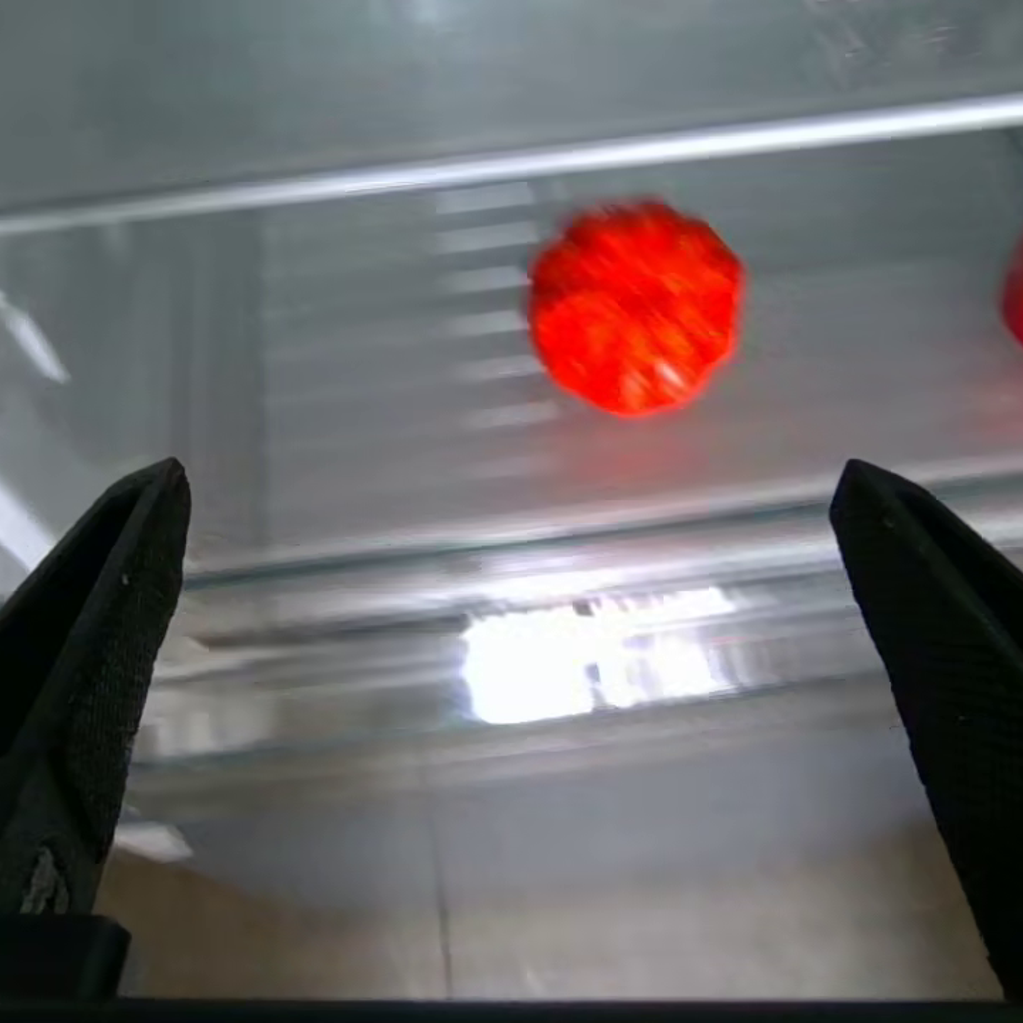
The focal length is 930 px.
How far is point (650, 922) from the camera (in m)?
1.066
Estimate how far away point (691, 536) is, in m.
0.391
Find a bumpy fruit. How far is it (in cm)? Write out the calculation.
Position in the image: (634, 304)
Edge pixels: (635, 202), (635, 417)
Size in pixels = 417 - 202 = 215 px
Real size ~ 8.3 cm
Depth = focal length * real size / size in pixels = 930 * 8.3 / 215 = 35.9 cm
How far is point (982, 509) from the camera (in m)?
0.404
